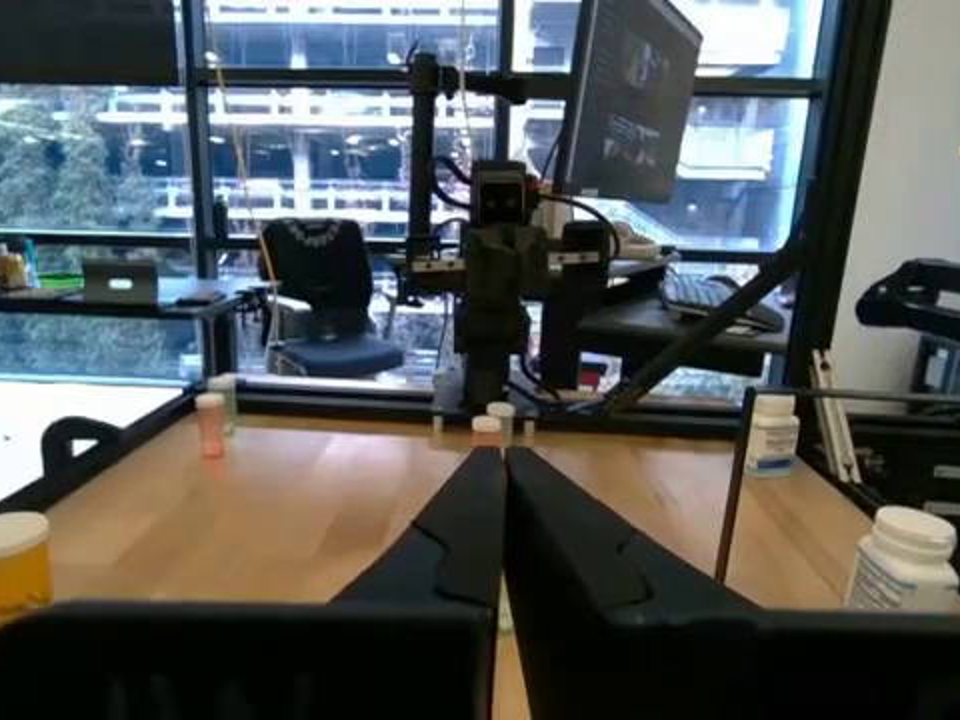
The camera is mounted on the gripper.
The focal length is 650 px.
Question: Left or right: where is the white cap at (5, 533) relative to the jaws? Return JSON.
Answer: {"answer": "left"}

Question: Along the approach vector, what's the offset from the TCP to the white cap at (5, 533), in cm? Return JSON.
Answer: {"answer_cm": 22.6}

